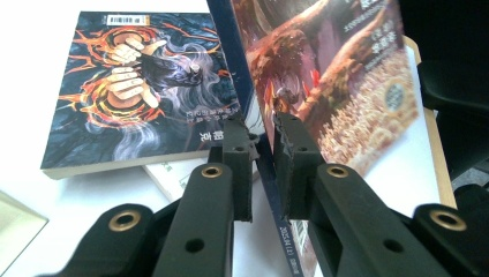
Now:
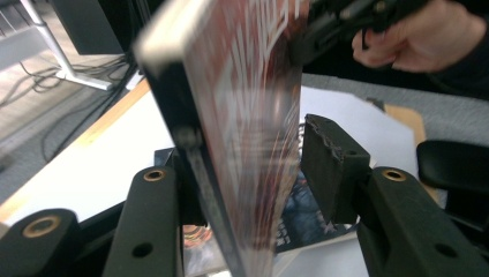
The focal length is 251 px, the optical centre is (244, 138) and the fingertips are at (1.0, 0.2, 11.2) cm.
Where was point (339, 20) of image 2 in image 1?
out of view
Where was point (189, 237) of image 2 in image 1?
[123, 114]
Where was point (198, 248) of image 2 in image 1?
[136, 129]
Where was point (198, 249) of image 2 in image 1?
[136, 130]
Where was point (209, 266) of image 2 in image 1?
[150, 151]
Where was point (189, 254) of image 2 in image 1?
[120, 135]
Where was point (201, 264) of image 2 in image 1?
[138, 149]
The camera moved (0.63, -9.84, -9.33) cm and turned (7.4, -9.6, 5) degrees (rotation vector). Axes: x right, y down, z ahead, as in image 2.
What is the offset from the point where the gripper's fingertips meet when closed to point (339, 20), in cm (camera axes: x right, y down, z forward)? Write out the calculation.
Same point in image 1: out of view, so can't triangulate
Depth ≈ 18.1 cm
Right of the camera ≈ 7.0 cm
Down from the camera ≈ -8.6 cm
Offset = (right, down, depth) − fingertips = (7.0, -8.6, 18.1) − (1.0, 0.2, 11.2) = (6.0, -8.8, 6.9) cm
Is that point where the fingertips would close? no
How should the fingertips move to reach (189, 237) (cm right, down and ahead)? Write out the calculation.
Same point in image 1: (123, 114)
Lens distortion: small
Without the rotation = (123, 114) rotated by (-7.4, 9.6, -5) degrees = (171, 155)
Shift in y = 155 − 237 = -82 px
Pixels from centre = 155 − 138 = 17 px
Depth = (focal length × move down − pixels from centre × move ahead) ÷ shift = (251 × (-9.84) − 17 × (-9.33)) ÷ (-82) = (-2469.84 − (-158.61)) ÷ (-82) = -2311.23 ÷ (-82) = 28.2 cm
Right of the camera = (x − centre x) × depth ÷ focal length = (189 − 244) × 28.2 ÷ 251 = -6.2 cm
Down from the camera = (y − centre y) × depth ÷ focal length = (237 − 138) × 28.2 ÷ 251 = 11.1 cm
Offset = (right, down, depth) − fingertips = (-6.2, 11.1, 28.2) − (1.0, 0.2, 11.2) = (-7.2, 10.9, 17.0) cm
Is that point where the fingertips would close? no
